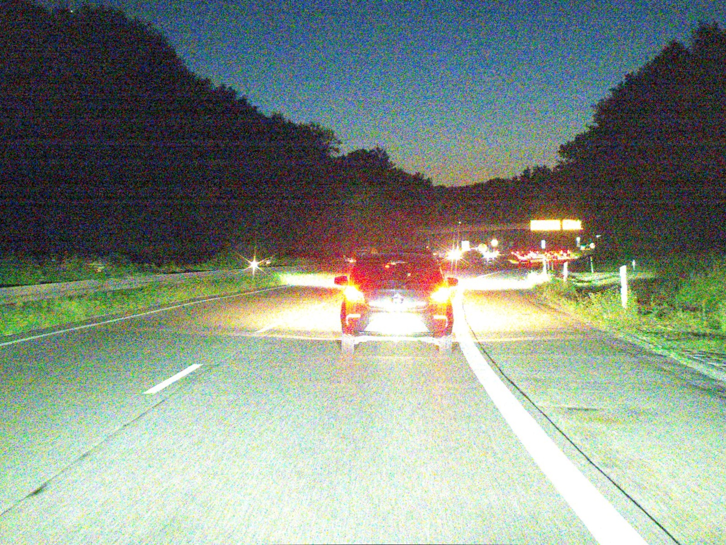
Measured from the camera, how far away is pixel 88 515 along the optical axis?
8.93 metres

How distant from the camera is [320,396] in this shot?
16.2 metres

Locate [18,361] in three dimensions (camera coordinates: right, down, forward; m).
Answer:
(-4.53, 1.16, 20.56)

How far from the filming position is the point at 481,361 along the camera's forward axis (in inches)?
852

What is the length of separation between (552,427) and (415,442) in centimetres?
178

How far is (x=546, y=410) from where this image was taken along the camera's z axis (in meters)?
15.2

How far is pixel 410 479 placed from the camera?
10410mm

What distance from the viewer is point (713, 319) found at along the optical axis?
3236 centimetres

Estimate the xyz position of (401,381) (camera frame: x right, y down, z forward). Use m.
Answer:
(0.45, 1.27, 18.24)

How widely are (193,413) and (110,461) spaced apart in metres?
3.36

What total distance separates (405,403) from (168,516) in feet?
22.3

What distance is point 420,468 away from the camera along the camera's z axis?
11.0 m

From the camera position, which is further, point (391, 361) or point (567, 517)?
point (391, 361)

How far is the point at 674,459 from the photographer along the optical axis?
11636 mm

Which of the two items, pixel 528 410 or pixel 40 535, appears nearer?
pixel 40 535

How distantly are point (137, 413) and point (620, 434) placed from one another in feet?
14.4

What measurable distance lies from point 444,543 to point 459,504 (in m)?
1.29

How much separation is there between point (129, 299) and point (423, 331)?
1747 centimetres

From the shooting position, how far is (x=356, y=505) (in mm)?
9348

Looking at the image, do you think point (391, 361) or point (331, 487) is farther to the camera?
point (391, 361)

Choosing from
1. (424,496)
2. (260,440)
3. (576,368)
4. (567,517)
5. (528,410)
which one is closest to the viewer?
(567,517)

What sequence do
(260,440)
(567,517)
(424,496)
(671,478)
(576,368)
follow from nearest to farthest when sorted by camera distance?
(567,517), (424,496), (671,478), (260,440), (576,368)

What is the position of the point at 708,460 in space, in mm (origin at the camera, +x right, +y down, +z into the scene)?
(2595, 1400, 11640)
